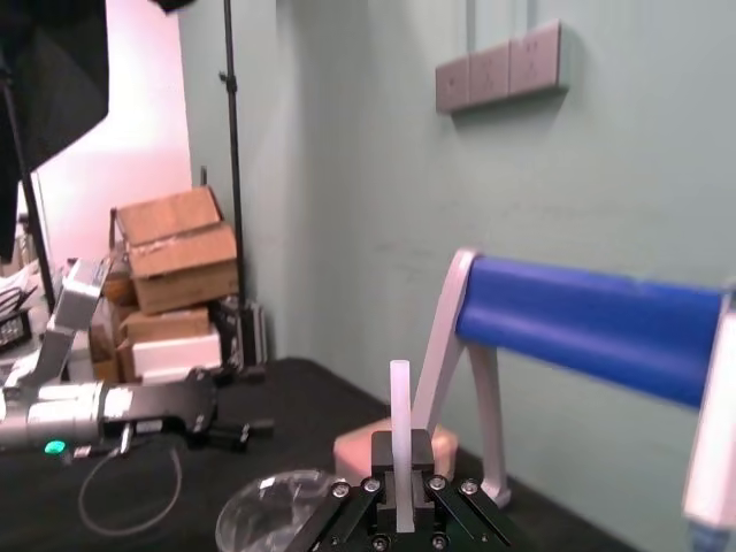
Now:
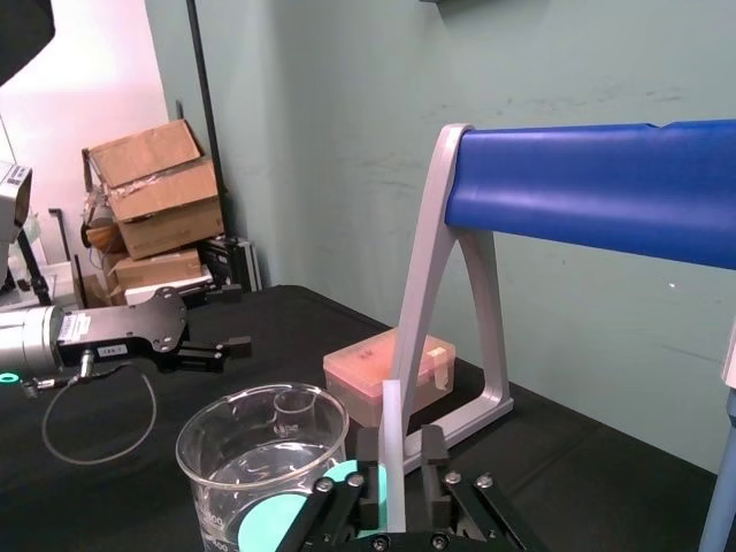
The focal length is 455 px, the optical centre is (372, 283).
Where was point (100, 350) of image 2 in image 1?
[138, 425]
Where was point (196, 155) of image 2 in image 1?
[215, 220]
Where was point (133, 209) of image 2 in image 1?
[151, 267]
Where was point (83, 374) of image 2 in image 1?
[123, 449]
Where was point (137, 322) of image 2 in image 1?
[173, 401]
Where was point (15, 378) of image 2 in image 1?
[60, 449]
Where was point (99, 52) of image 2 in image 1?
[137, 120]
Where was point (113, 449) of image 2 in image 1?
[132, 517]
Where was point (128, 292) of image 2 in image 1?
[136, 347]
